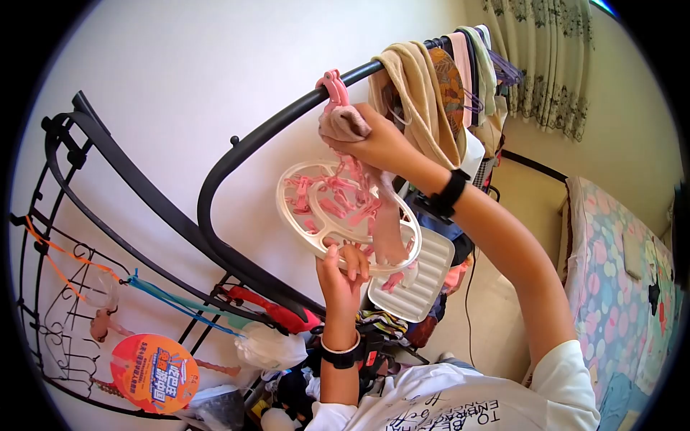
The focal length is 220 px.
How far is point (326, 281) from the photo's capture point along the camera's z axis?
295 mm

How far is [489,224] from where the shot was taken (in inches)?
8.39

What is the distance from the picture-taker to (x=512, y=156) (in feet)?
7.053

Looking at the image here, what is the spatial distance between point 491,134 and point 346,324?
1135mm

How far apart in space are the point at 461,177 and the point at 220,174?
27.2 cm

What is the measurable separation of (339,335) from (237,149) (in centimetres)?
28.6

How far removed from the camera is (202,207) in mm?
205

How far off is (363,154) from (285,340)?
439 millimetres

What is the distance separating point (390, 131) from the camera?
255mm

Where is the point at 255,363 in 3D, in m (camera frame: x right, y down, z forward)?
(-0.229, 0.311, 0.434)

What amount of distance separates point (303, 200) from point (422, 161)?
8.24 inches

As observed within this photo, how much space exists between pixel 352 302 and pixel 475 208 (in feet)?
0.682

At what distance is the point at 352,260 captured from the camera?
29.5 cm

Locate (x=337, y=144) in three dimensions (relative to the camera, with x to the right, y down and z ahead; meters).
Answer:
(-0.017, -0.116, 0.271)

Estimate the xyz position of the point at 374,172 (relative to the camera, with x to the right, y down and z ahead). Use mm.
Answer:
(36, -91, 319)

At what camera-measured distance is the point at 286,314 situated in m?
0.495

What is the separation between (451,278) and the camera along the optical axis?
110.8cm

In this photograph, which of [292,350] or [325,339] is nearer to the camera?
[325,339]

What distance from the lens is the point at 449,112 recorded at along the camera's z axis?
454 mm
